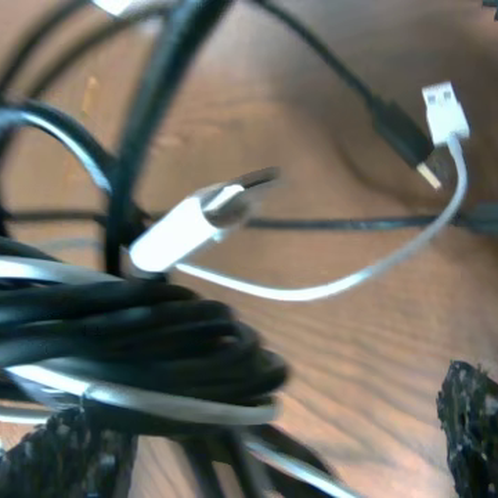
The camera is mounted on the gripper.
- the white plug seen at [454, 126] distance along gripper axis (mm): 117
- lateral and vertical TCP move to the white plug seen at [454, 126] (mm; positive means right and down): (+71, -40)
